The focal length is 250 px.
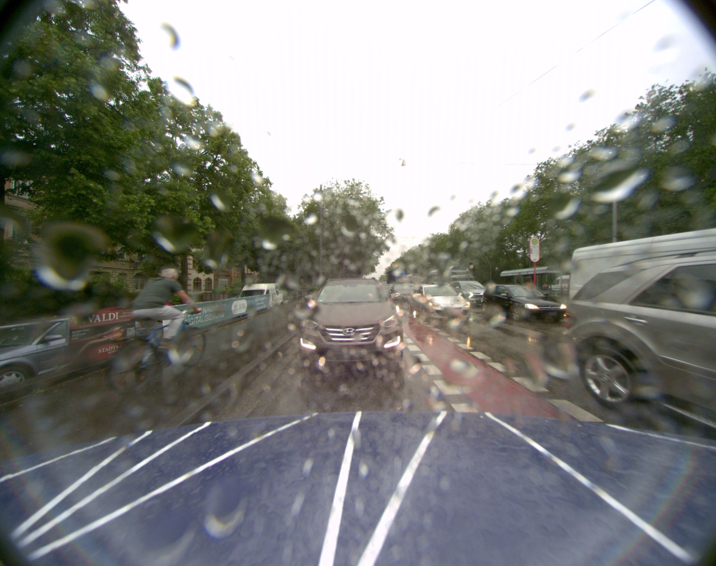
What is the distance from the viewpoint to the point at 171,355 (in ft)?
13.1

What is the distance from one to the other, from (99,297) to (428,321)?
23.7 meters

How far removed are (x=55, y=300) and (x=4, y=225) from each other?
941cm

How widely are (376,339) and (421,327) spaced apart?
5.93 meters

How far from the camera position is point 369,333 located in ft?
13.2

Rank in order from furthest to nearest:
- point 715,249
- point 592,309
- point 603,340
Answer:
point 715,249 → point 592,309 → point 603,340

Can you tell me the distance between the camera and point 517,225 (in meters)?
37.5

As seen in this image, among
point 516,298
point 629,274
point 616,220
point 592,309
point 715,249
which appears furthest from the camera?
point 616,220

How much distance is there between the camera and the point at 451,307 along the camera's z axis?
9287 mm

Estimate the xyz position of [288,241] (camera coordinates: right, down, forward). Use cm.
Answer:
(-892, -557, 3165)

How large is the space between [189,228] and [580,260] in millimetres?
14795

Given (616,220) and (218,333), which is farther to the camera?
(616,220)

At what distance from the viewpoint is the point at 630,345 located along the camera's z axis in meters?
2.67

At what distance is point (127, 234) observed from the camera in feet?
27.7

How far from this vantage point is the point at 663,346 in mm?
2397

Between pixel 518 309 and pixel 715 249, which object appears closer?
pixel 715 249

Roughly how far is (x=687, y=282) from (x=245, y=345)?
7.46 m

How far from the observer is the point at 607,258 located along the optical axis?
6128mm

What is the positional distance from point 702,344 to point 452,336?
5.74 meters

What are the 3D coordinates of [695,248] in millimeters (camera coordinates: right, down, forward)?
(6067, -676, 4539)

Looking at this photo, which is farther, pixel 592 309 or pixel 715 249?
pixel 715 249

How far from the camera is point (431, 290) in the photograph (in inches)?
434

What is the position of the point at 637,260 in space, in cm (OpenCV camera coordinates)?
(606, -55, 548)
